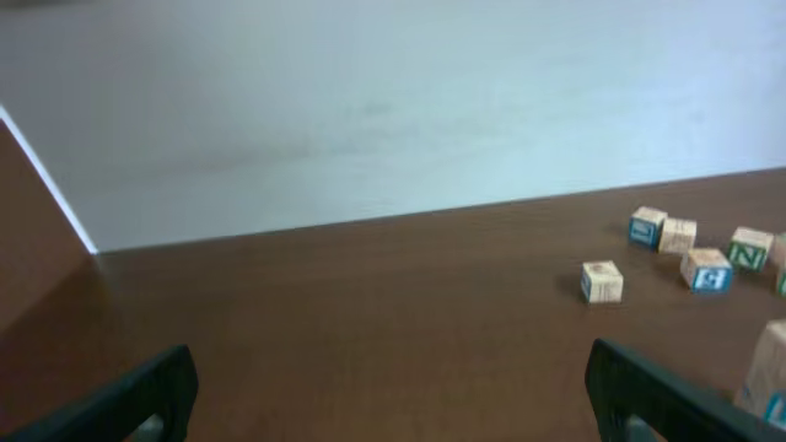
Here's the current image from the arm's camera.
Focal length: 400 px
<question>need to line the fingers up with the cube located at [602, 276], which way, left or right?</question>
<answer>right</answer>
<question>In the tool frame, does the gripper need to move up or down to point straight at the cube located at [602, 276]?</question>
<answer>down</answer>
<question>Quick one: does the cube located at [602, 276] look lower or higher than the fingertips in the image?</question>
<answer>higher</answer>
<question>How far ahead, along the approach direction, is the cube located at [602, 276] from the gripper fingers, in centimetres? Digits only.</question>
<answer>26.5</answer>
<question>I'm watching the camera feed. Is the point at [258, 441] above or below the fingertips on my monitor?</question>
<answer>below</answer>
